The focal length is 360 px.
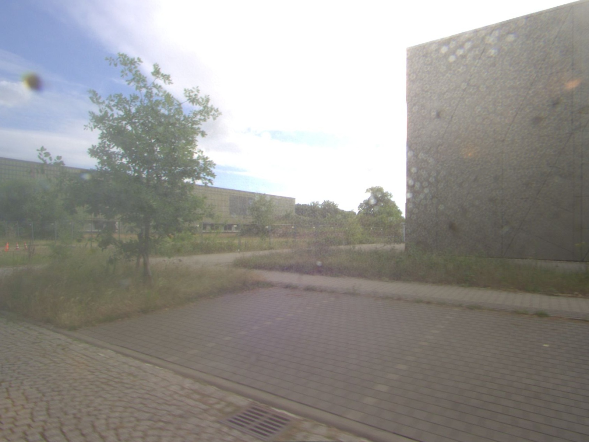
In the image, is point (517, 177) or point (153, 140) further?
point (517, 177)

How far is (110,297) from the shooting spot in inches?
275

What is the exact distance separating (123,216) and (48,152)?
188cm

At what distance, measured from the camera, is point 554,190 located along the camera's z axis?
1426 cm

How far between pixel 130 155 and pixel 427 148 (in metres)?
13.3

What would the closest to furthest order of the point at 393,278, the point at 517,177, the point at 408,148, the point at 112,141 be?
the point at 112,141
the point at 393,278
the point at 517,177
the point at 408,148

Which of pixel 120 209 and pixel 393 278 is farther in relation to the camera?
pixel 393 278

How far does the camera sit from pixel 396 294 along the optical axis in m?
8.28

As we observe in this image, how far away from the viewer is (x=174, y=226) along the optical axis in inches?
350

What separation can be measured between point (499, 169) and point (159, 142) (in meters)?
13.7

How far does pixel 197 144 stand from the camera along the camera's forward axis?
1005cm

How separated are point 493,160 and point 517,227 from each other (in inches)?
115

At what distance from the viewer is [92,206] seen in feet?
27.5

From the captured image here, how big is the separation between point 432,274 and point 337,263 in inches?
119

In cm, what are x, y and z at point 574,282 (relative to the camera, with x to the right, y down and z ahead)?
(650, 137, 814)

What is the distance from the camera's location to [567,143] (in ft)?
46.1

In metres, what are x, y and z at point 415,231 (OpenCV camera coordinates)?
(5.92, 0.48, 17.41)

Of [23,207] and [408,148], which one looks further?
[23,207]

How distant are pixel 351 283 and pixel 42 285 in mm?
7276

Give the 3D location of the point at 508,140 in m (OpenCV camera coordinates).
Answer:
(9.18, -3.34, 15.27)

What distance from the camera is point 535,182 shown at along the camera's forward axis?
14642 millimetres

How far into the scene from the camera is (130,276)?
349 inches

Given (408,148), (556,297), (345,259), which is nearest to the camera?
(556,297)
